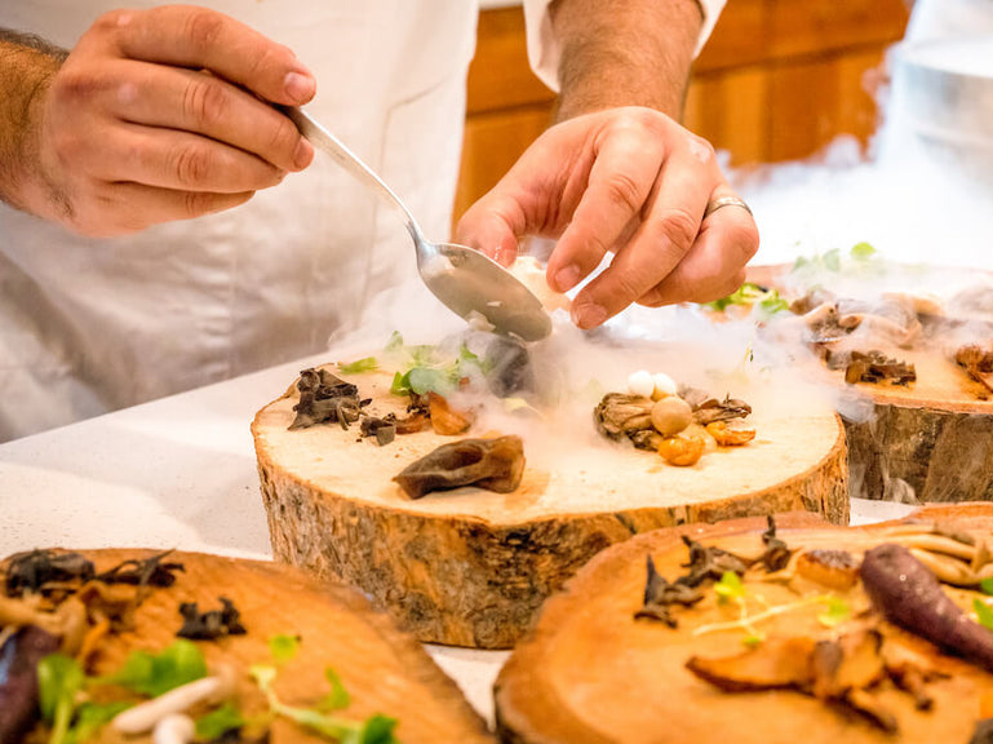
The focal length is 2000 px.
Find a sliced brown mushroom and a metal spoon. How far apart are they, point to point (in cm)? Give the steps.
Sliced brown mushroom: pixel (466, 468), depth ≈ 94.2 cm
Metal spoon: pixel (444, 261), depth ≈ 105.6 cm
Difference across the image ≈ 10.3 cm
Depth difference = 105.6 − 94.2 = 11.4 cm
Total distance = √(difference across the image² + depth difference²) = √(10.3² + 11.4²) = 15.4 cm
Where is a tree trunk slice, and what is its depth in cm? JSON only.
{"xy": [517, 530], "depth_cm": 91.2}
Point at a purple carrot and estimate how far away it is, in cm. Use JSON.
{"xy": [945, 619], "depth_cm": 80.3}
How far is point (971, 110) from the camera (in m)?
1.424
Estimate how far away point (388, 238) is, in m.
1.394
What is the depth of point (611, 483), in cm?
96.0
